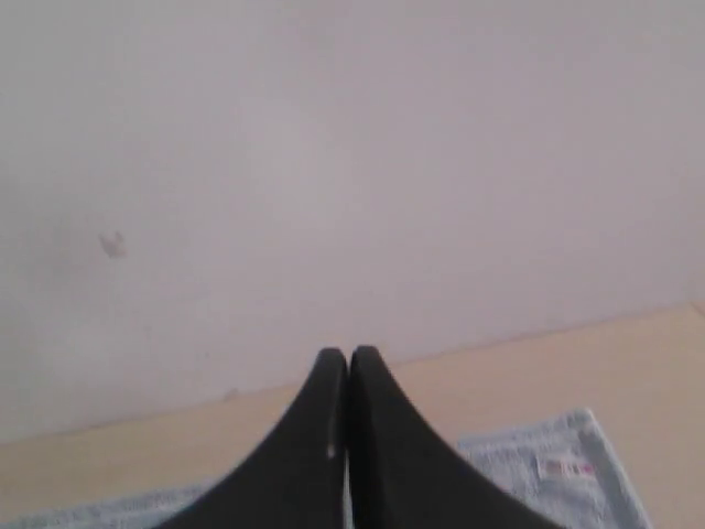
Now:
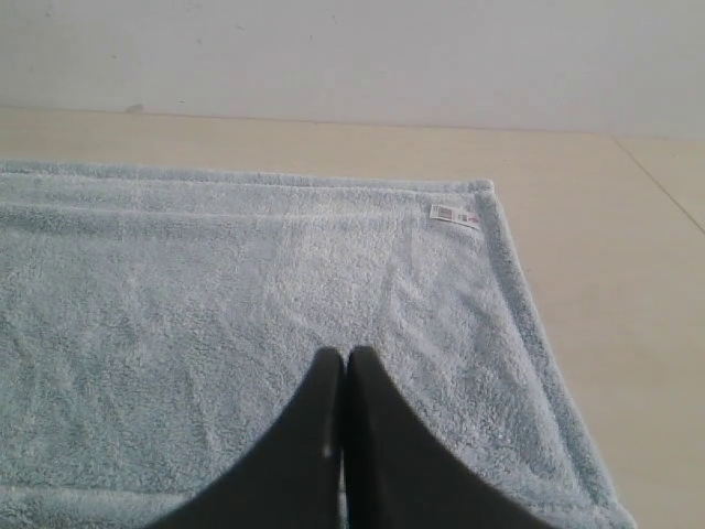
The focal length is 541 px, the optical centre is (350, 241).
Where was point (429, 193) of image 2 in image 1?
[529, 441]
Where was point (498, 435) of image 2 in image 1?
out of view
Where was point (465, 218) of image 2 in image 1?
[576, 469]
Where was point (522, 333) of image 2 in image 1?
out of view
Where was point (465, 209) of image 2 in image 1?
[572, 455]
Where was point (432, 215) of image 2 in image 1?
[541, 474]
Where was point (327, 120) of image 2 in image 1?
[407, 365]
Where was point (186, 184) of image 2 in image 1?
hidden
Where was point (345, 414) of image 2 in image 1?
on the gripper
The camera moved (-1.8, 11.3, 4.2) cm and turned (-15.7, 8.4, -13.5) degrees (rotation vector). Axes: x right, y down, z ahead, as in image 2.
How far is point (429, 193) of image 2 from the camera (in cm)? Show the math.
In image 1: (529, 441)
Lens distortion: small
Corrected for the turn = (529, 441) rotated by (15.7, -8.4, 13.5) degrees = (406, 305)
Parallax in y = 305 - 193 = 112 px
Pixels from centre = 305 - 241 = 64 px
Depth = (focal length × move down - pixels from centre × move ahead) / parallax = (541 × 11.3 - 64 × 4.2) / 112 = (6113.3 - 268.8) / 112 = 5844.5 / 112 = 52.2 cm
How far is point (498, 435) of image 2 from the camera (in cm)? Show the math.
In image 1: out of view, so can't triangulate
Estimated depth ≈ 31.4 cm
